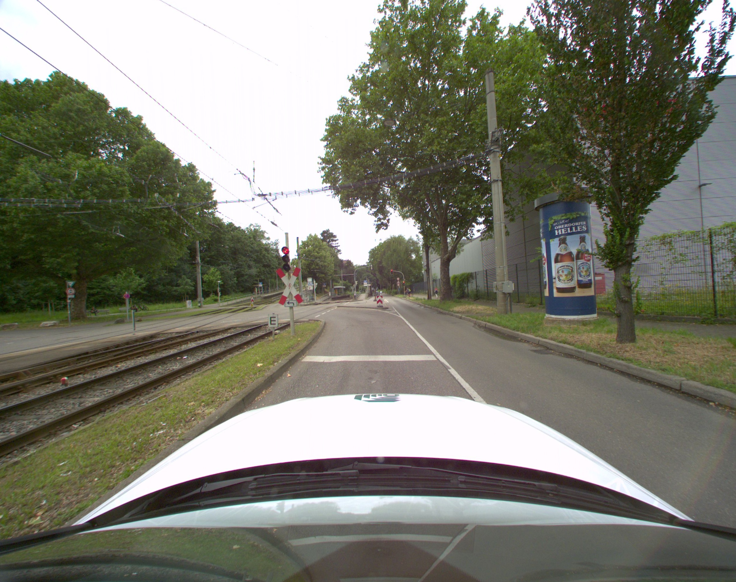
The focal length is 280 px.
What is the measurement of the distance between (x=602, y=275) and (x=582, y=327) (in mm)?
10650

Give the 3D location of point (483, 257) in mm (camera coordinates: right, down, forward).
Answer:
(12329, -3537, 30680)

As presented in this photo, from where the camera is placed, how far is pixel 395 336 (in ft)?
30.3

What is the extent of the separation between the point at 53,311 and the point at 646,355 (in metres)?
56.9

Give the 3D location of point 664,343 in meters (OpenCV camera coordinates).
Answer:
(5.39, 0.98, 5.09)

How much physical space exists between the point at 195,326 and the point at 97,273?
21.4m

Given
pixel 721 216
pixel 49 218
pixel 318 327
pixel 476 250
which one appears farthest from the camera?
pixel 476 250

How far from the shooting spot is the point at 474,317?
13013mm

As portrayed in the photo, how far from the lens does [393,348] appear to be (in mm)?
7256

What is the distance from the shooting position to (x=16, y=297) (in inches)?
1452

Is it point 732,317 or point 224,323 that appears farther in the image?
point 224,323

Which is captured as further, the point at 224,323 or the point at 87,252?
the point at 87,252

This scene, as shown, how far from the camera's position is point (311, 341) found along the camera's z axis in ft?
25.2

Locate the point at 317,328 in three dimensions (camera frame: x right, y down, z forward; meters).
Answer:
(-2.11, 1.48, 10.50)

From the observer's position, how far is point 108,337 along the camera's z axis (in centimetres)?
1344

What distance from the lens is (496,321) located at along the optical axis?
418 inches

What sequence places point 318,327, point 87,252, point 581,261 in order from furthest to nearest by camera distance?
point 87,252, point 318,327, point 581,261

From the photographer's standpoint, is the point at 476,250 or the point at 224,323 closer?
the point at 224,323

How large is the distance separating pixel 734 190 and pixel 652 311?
1454 cm

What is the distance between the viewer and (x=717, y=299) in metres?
8.00

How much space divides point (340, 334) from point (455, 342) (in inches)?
162

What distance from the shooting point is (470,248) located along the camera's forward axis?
119 feet

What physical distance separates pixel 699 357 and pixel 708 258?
5760 mm
